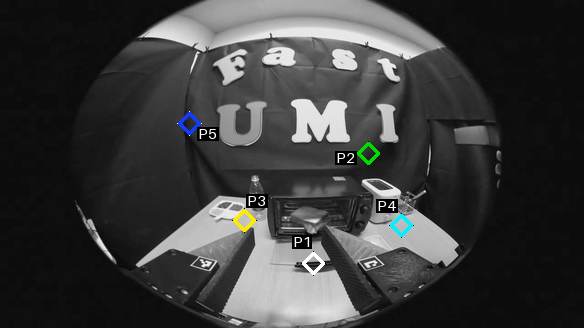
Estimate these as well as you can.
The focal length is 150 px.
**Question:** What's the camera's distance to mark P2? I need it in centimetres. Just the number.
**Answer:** 77.2

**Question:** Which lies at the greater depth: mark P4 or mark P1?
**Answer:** mark P4

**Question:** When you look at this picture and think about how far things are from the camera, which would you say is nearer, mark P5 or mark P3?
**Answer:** mark P3

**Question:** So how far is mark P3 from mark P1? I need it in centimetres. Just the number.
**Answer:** 36.1

